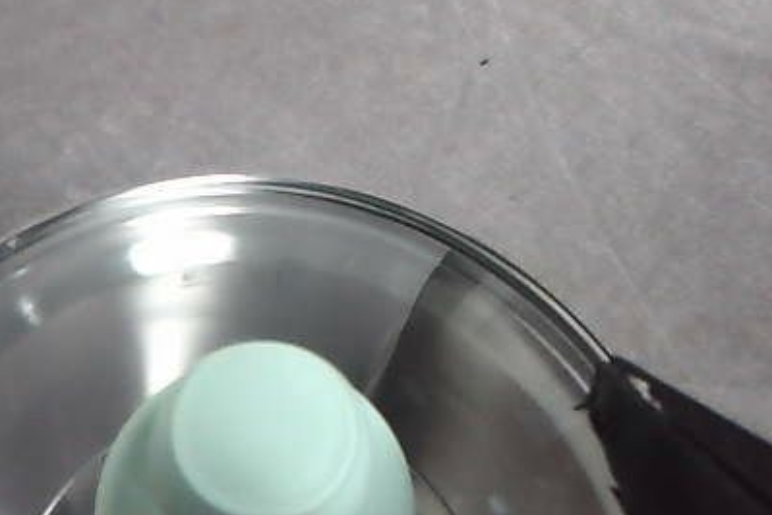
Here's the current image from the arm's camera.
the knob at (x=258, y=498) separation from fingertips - 15 millimetres.
